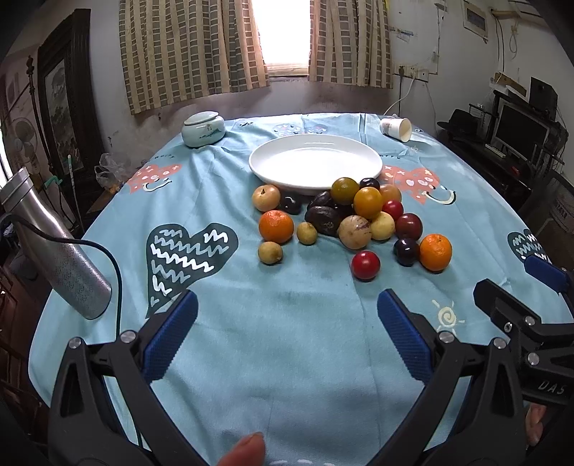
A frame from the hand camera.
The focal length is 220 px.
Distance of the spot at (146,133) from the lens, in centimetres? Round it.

The spot at (146,133) sits about 114 cm away.

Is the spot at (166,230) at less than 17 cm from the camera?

no

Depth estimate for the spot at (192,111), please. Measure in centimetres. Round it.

Somewhere near 110 cm.

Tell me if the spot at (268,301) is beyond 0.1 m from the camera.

yes

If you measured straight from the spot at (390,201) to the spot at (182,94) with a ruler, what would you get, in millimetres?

roughly 1256 mm

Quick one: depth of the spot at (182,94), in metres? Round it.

I'd say 0.99 m.

